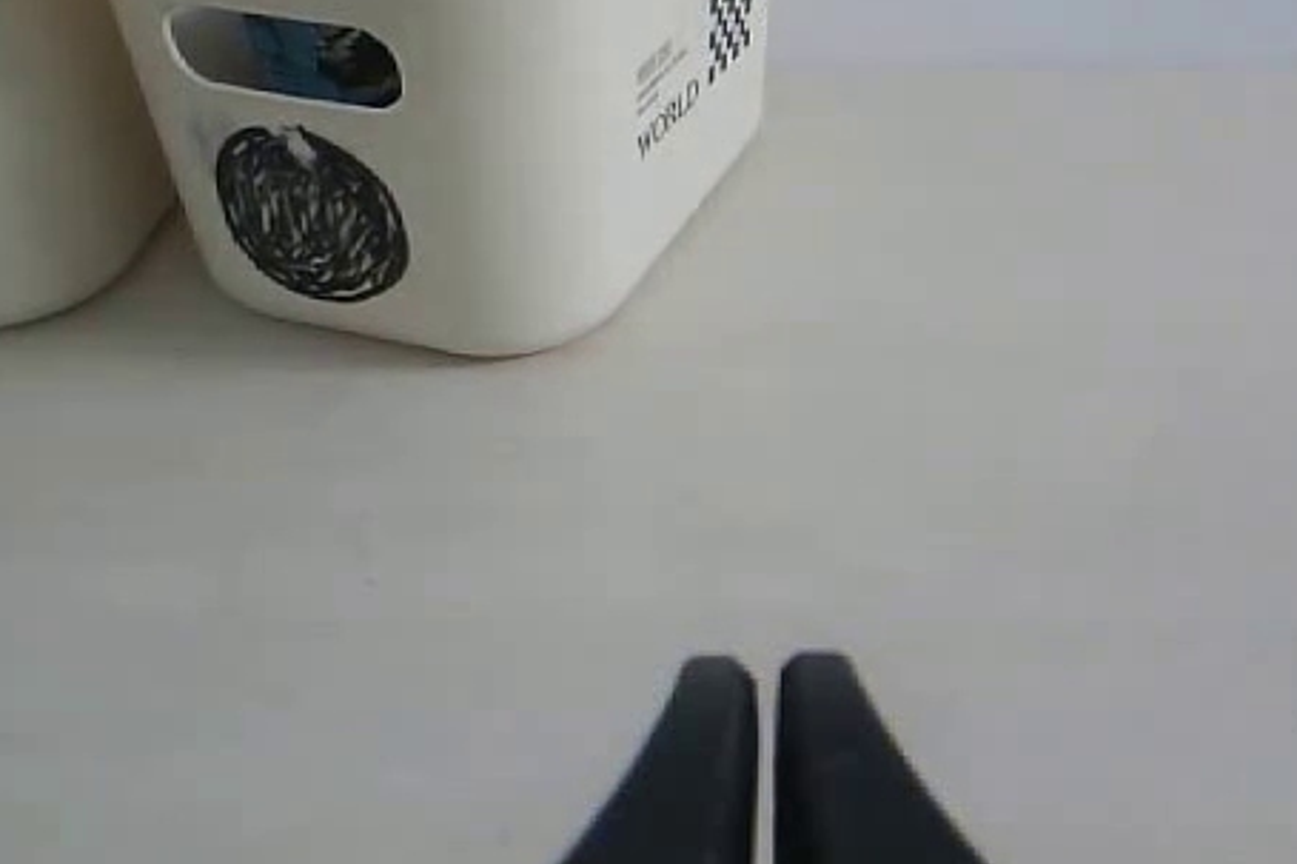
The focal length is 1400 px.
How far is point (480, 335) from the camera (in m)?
0.459
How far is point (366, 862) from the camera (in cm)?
31.2
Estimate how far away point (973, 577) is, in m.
0.384
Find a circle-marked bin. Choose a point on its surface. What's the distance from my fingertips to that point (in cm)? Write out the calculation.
Where the fingertips would meet: pixel (779, 750), depth ≈ 12.0 cm
Circle-marked bin: pixel (483, 215), depth ≈ 42.9 cm
Ahead = object depth - fingertip depth = 42.9 - 12.0 = 30.9 cm
Right of the fingertips ≈ -9.2 cm
Down from the fingertips ≈ -8.1 cm
Straight-line distance = √(ahead² + right² + down²) = √(30.9² + (-9.2)² + (-8.1)²) = 33.2 cm
